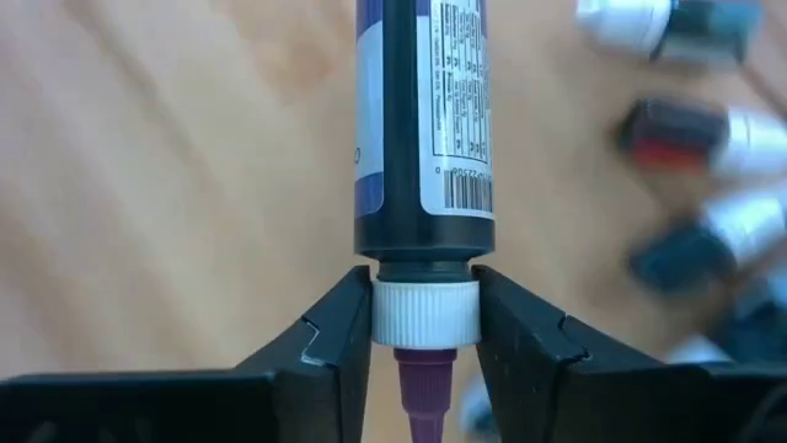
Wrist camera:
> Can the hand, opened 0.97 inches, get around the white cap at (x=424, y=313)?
Yes
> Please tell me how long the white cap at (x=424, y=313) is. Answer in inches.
0.9
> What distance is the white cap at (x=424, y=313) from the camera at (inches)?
3.3
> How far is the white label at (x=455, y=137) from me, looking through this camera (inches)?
3.4
